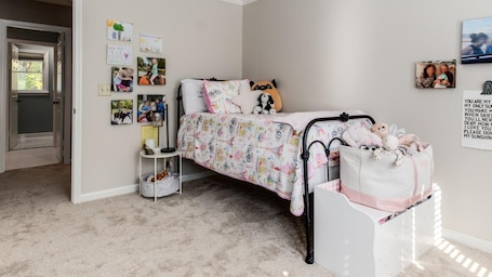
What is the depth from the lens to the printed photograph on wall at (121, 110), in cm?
333.8
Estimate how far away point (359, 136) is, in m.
2.05
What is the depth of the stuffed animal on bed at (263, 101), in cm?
349.8
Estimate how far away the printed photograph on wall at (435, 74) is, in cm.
236.4
